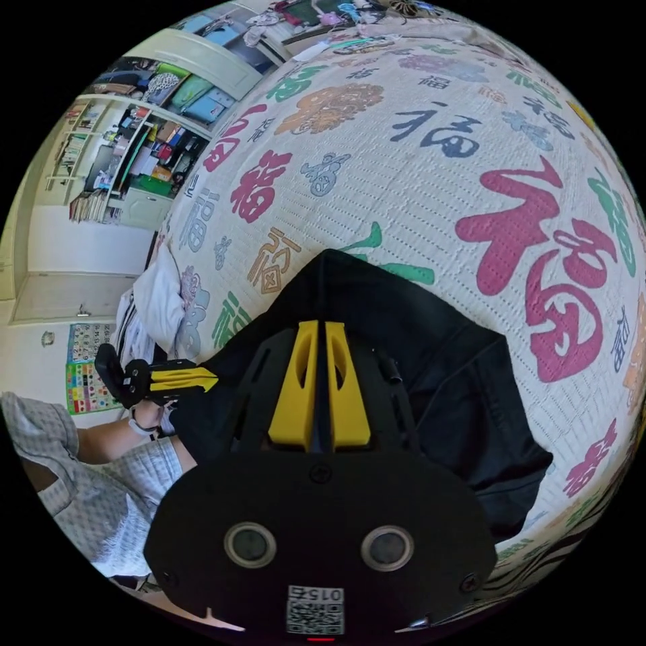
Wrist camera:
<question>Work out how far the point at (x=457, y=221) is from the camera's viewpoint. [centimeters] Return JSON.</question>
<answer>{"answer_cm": 12.3}</answer>
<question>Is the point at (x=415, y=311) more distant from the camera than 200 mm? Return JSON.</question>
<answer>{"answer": false}</answer>
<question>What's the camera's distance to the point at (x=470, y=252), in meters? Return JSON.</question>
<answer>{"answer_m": 0.121}</answer>
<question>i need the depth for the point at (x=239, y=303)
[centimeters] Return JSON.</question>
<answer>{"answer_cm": 25.7}</answer>
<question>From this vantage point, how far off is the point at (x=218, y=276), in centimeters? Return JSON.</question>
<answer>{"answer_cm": 28.7}</answer>
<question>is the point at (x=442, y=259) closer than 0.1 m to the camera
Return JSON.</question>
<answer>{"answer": false}</answer>
